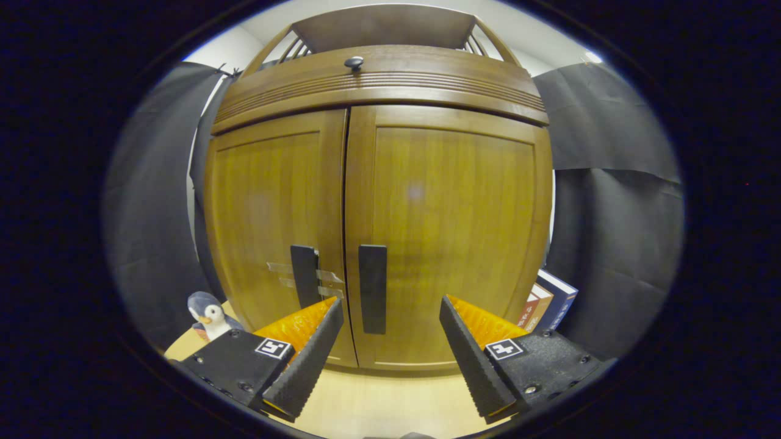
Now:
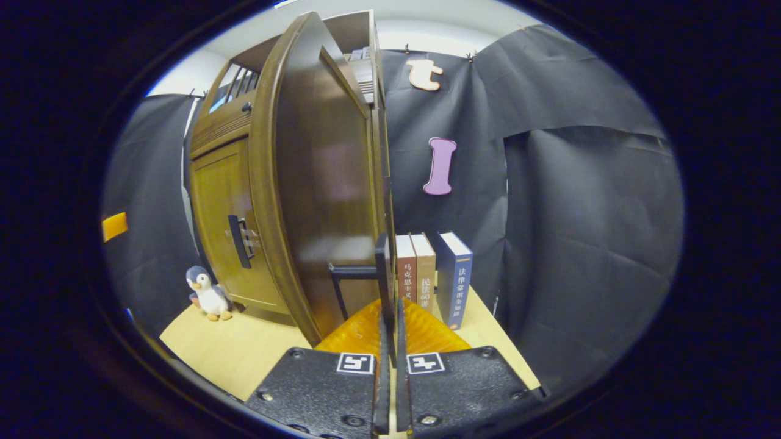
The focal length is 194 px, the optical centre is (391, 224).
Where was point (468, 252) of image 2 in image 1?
[574, 290]
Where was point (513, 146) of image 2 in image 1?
[565, 179]
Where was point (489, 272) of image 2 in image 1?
hidden
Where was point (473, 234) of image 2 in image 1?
hidden
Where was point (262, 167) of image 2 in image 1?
moved
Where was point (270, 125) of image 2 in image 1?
moved
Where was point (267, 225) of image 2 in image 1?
moved
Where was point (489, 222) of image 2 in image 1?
hidden
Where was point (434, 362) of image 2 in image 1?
on the gripper
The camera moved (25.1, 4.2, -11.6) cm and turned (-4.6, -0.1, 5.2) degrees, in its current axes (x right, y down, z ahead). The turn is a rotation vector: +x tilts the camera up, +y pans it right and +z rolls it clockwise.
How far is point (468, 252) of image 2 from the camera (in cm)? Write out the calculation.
Same point in image 1: (574, 290)
Lens distortion: too large to triangulate
Depth ≈ 38.4 cm
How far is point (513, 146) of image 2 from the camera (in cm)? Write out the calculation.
Same point in image 1: (565, 179)
Lens distortion: too large to triangulate
Depth ≈ 72.8 cm
